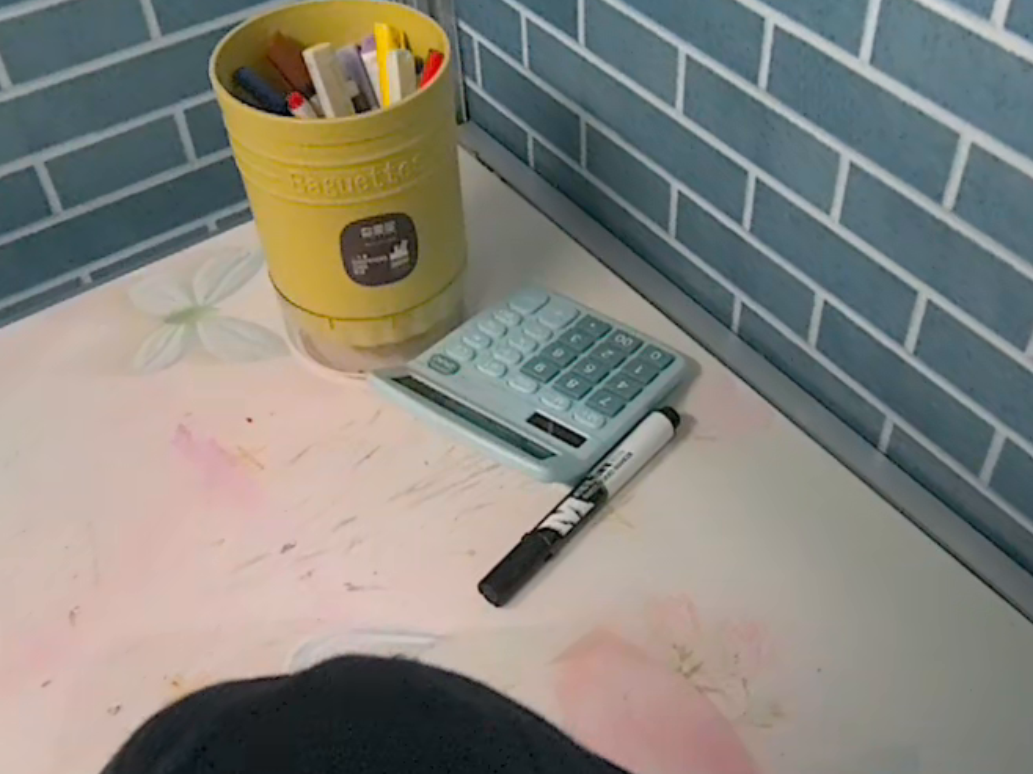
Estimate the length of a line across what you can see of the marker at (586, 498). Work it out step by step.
True span ≈ 14.4 cm
Edge pixels: (484, 598), (675, 413)
Span in the image = √((675 - 484)² + (598 - 413)²) = 266 px
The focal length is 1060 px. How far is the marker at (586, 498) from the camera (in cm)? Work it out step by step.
Depth = focal length · true span / span in the image = 1060 · 14.4 / 266 = 57.4 cm
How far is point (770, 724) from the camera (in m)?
0.49
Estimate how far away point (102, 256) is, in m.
0.73
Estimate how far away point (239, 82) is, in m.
0.54
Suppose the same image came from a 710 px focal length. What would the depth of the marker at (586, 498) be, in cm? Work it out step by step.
Depth = focal length · true span / span in the image = 710 · 14.4 / 266 = 38.4 cm
